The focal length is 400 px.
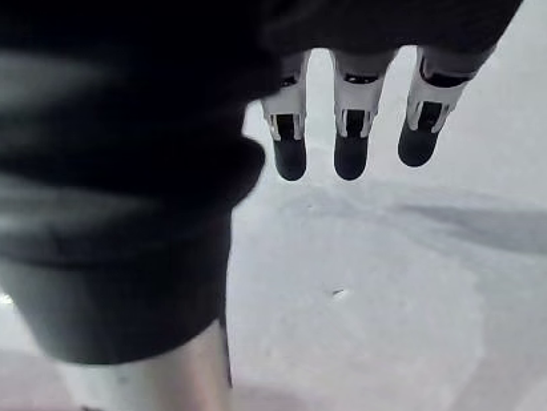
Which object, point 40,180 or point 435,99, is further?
point 435,99

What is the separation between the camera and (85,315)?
56 mm

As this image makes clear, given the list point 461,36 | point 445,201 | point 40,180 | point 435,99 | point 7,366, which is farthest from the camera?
point 445,201

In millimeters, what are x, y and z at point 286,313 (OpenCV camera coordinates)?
(7, 57, 208)

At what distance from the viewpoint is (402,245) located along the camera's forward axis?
225 mm

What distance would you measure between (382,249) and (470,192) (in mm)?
68

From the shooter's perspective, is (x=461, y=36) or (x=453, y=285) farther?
(x=453, y=285)

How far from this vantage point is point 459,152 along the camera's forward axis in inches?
9.80

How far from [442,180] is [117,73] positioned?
23.0 cm

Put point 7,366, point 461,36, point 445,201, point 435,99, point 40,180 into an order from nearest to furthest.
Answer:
point 40,180 → point 461,36 → point 435,99 → point 7,366 → point 445,201

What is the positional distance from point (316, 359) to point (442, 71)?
14.7 centimetres

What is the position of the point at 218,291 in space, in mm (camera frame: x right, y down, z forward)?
(-9, 14, 65)

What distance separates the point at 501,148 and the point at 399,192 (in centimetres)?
7.6

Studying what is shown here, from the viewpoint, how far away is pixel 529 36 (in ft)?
0.938

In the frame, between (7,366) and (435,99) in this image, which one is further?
(7,366)

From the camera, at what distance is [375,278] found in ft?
0.712

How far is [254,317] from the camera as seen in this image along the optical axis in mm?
207

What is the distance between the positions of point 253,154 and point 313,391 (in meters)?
0.168

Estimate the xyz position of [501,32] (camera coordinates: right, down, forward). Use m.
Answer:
(0.044, -0.033, 0.080)

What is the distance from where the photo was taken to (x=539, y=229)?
0.232 m

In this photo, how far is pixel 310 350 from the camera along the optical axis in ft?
0.659

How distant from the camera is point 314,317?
8.18 inches

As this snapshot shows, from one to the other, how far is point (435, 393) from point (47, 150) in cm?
21.1
